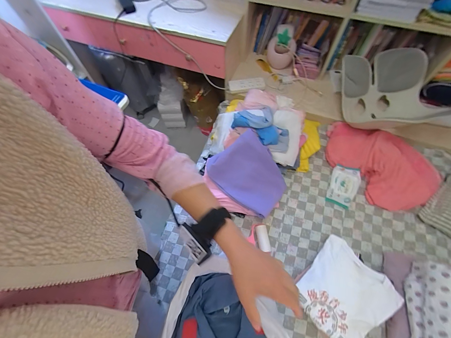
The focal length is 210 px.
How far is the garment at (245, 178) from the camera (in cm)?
83.5
